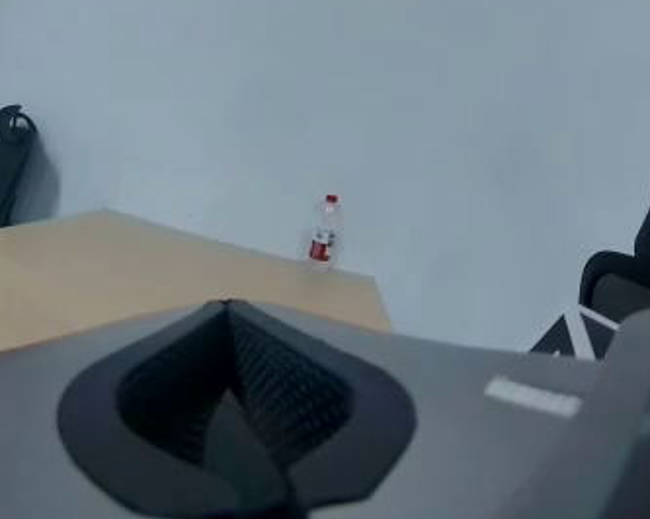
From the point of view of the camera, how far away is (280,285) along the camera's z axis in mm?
796

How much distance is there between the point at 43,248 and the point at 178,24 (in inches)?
35.52

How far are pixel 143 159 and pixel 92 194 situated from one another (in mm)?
304

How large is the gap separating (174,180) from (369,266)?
72.9cm

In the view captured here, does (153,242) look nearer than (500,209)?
Yes

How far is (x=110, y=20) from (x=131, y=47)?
0.658ft

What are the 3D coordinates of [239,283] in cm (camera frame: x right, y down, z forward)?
(-20.9, 6.7, 73.8)

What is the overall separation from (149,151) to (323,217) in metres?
0.669

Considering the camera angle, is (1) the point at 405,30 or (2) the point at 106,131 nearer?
(1) the point at 405,30

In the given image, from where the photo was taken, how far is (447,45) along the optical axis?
0.802 metres

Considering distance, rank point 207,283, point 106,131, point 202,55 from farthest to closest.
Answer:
point 106,131 → point 202,55 → point 207,283

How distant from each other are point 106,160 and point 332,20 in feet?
3.310

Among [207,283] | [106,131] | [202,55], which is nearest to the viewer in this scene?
[207,283]

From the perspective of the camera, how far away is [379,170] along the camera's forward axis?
36.10 inches

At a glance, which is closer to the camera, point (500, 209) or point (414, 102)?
point (414, 102)

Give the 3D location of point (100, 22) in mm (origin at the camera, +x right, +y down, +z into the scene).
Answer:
(-885, -941, 694)

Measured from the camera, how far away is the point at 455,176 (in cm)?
92.9

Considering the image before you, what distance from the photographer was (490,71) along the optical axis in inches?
32.75

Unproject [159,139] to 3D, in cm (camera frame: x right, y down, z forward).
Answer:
(-58.1, -40.8, 86.8)

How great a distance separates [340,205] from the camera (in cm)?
94.8

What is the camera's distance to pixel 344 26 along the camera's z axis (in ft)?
2.529

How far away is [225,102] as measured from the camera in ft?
2.742

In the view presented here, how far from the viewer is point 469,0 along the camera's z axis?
75.4 cm
